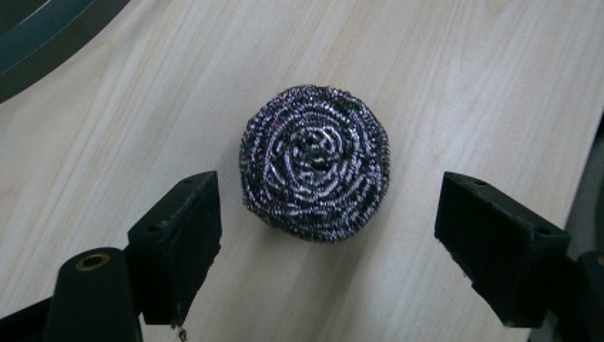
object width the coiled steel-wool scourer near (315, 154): 5.3 centimetres
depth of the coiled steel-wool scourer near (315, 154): 10.5 centimetres
